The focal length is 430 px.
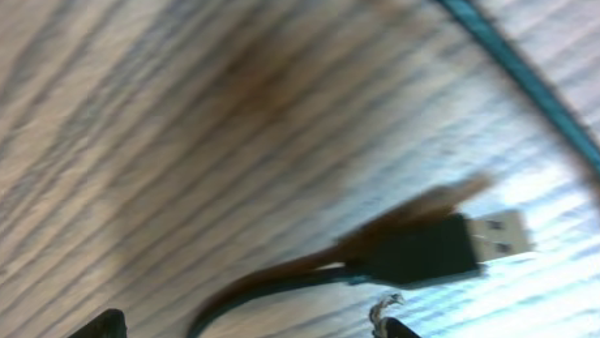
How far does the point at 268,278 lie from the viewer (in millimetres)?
133

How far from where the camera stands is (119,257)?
0.133m

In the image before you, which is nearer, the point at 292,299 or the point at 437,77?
the point at 437,77

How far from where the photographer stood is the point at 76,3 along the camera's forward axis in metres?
0.107

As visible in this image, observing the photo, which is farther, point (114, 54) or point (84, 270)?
point (84, 270)

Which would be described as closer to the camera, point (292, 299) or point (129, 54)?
point (129, 54)

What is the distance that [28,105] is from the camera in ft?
0.383

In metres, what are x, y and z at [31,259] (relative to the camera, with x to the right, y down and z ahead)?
(-0.092, 0.031, 0.135)

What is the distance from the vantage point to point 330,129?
0.381 ft

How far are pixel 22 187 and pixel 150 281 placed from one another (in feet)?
0.166

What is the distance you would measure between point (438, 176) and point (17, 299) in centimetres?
14.8

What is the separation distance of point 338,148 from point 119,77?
0.208 ft

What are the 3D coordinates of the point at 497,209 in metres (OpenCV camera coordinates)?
(0.054, 0.011, 0.122)

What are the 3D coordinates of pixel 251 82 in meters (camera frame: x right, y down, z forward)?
(-0.013, -0.023, 0.113)

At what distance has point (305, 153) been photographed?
119 mm

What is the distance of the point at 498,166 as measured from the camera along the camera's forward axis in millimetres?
118

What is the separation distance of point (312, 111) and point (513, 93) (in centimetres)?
5.0

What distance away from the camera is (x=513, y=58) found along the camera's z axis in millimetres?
109

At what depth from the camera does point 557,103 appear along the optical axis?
4.40 inches

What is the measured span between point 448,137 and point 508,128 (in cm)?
1.5

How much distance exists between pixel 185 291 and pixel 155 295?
0.011m
